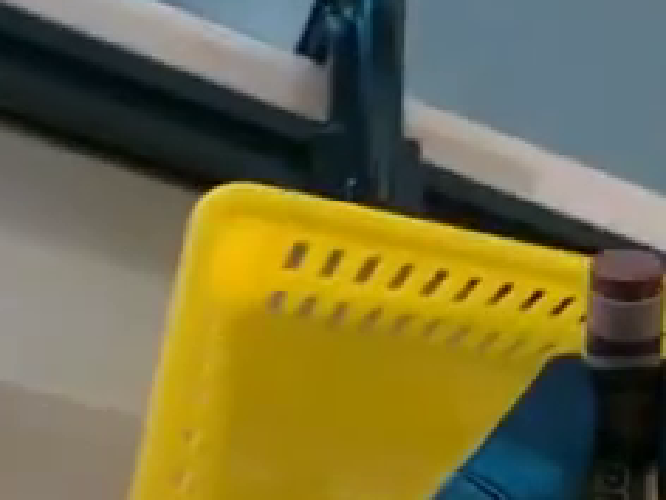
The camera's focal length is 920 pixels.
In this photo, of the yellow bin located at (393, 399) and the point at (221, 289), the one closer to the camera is the point at (221, 289).
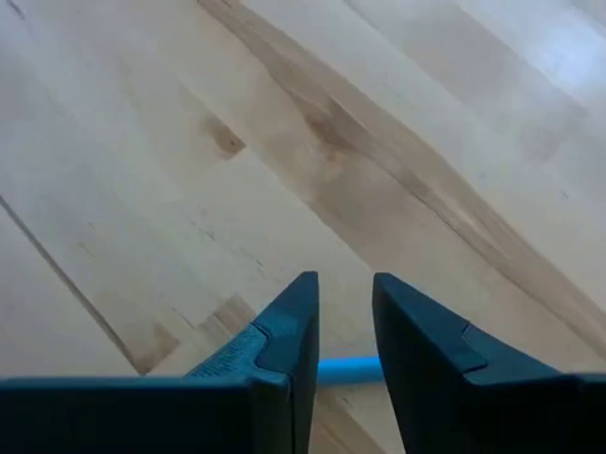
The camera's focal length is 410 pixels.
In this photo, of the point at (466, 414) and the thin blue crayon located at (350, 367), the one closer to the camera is the point at (466, 414).
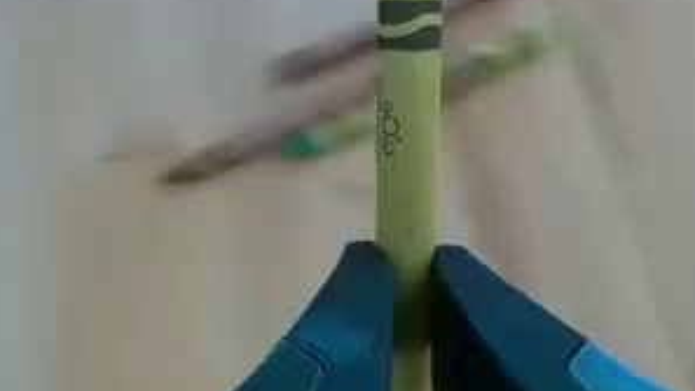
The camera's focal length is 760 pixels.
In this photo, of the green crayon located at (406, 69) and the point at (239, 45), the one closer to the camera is the green crayon located at (406, 69).
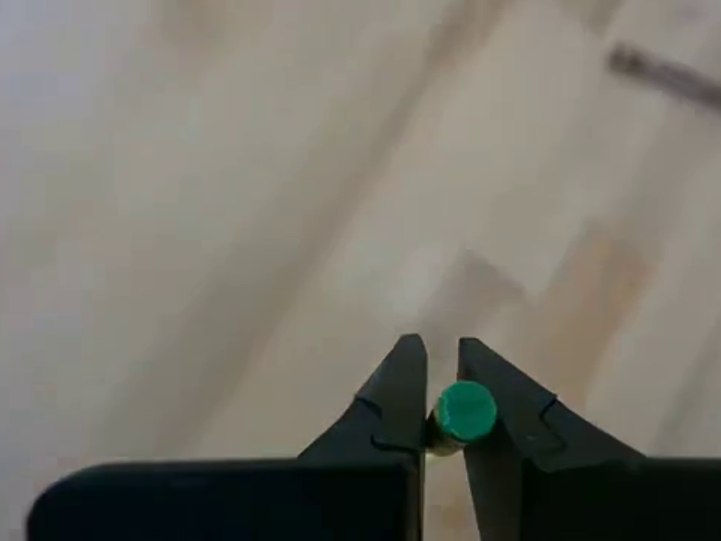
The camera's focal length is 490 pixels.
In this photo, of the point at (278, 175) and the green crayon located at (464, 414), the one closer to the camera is the green crayon located at (464, 414).
